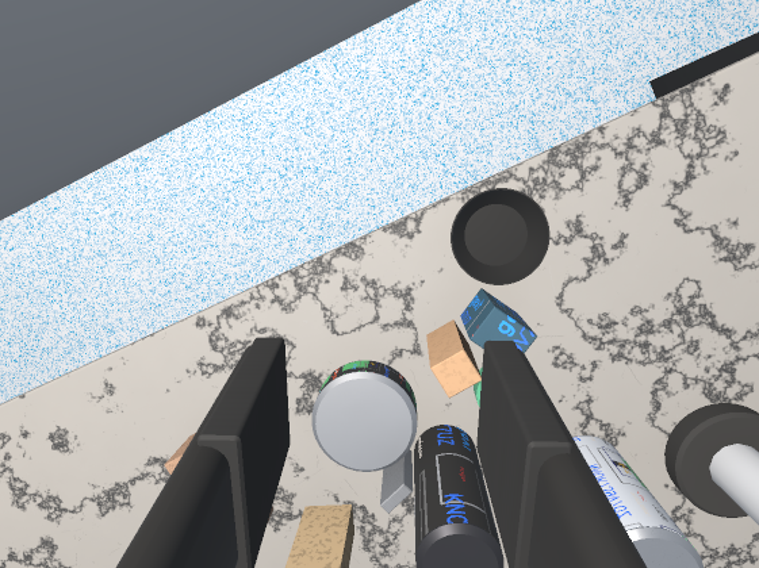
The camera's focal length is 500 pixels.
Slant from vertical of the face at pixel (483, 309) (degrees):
1
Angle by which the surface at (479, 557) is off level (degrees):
0
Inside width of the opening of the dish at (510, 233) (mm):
72
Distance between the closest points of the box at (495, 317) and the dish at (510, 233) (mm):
7
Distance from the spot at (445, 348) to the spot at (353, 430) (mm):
106
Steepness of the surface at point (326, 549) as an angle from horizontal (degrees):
90
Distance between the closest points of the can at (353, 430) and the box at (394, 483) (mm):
4
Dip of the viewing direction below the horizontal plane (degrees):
79
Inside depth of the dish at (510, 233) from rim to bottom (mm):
18
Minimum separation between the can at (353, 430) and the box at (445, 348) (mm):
34
